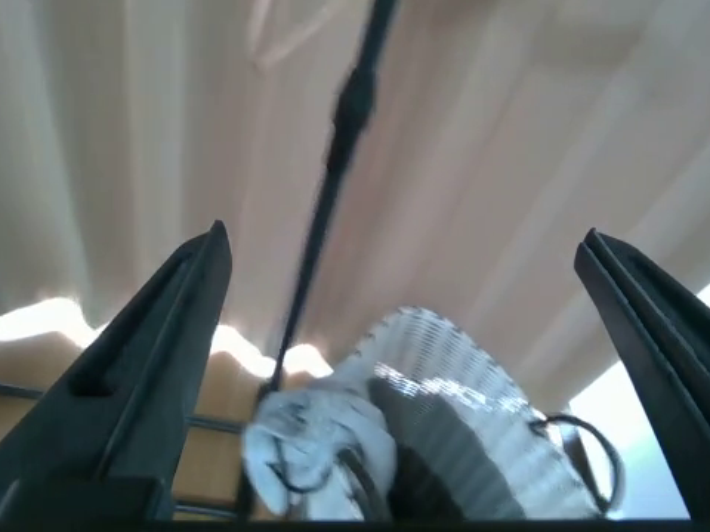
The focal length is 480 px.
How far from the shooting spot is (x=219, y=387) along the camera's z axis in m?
0.96

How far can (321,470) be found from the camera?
0.48 m

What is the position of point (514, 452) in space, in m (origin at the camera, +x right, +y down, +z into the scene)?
(0.229, 0.270, 0.677)

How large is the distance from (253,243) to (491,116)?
0.47 meters

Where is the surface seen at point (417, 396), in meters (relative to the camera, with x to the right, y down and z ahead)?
(0.106, 0.222, 0.803)

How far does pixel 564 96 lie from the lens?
693mm

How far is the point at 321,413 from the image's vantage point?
0.47 meters

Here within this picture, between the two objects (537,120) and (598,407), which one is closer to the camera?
(537,120)

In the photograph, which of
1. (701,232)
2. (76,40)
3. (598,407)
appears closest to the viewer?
(76,40)

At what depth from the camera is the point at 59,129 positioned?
0.70 metres

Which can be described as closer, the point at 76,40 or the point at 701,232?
the point at 76,40

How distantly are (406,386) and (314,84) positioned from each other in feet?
1.62

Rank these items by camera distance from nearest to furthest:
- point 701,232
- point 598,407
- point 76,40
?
point 76,40 < point 701,232 < point 598,407

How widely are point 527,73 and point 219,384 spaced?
0.79m

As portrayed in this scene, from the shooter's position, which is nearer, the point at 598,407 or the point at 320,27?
the point at 320,27

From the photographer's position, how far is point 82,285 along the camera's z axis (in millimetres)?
974

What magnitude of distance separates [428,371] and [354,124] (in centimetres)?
49.1

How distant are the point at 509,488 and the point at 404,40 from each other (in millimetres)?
651

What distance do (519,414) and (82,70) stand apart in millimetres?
754

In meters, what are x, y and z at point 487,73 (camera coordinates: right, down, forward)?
(0.189, -0.275, 0.674)

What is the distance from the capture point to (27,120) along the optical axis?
0.70 m

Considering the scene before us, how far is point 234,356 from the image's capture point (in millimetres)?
1015

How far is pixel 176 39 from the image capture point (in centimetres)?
62.1
